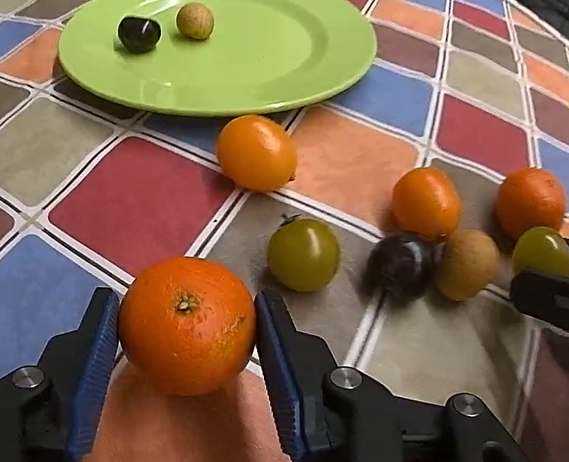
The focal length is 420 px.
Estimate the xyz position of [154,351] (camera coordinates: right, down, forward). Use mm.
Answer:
(-31, 31, 99)

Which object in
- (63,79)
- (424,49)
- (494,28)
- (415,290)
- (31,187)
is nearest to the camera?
(415,290)

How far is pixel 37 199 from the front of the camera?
17.7 cm

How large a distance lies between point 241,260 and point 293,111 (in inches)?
4.11

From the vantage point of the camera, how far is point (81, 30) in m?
0.245

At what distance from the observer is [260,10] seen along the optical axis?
0.307m

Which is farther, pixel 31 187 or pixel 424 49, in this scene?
pixel 424 49

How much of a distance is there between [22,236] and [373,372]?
0.526ft

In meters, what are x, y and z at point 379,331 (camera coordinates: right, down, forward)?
(0.039, 0.040, 0.162)

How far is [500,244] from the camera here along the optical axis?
7.70 inches

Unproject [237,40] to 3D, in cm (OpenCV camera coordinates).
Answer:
(-2.9, -13.3, 27.4)

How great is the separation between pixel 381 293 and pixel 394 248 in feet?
0.071

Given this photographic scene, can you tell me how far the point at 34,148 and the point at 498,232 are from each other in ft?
0.829

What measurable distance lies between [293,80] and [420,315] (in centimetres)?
14.8

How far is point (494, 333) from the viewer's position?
6.53 inches

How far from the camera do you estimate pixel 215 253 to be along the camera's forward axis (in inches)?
6.84

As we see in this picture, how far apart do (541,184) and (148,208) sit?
0.625 feet

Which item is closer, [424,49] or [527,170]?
[527,170]

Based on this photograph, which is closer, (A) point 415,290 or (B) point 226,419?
(B) point 226,419

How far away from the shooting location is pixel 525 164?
0.777ft

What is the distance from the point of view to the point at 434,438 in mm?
74

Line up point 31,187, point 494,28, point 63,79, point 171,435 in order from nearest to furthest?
1. point 171,435
2. point 31,187
3. point 63,79
4. point 494,28

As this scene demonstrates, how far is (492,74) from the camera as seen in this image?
30.3 cm
